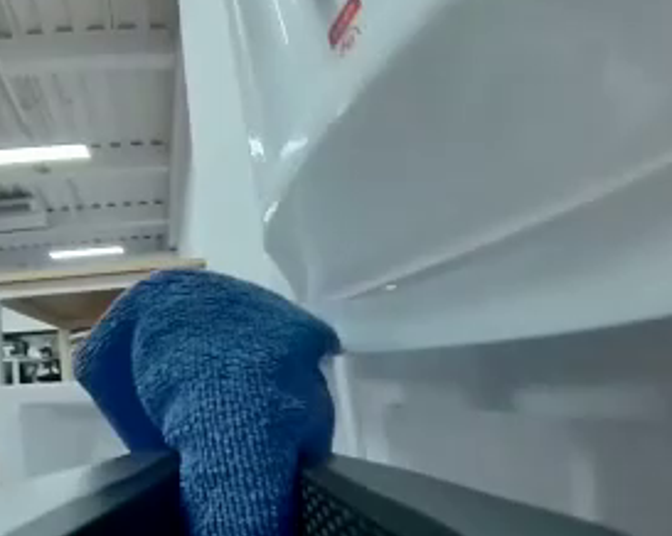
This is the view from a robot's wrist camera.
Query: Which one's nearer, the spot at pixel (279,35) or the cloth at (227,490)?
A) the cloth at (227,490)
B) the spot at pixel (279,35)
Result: A)
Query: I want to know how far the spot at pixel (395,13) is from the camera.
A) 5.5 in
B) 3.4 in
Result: A)
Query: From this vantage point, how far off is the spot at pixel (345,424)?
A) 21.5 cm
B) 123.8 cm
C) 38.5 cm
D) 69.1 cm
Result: A)
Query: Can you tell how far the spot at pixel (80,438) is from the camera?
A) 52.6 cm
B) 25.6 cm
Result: B)
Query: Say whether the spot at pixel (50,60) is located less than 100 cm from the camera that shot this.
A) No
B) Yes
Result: A)
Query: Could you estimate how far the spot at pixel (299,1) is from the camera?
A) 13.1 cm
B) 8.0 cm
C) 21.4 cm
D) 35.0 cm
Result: C)
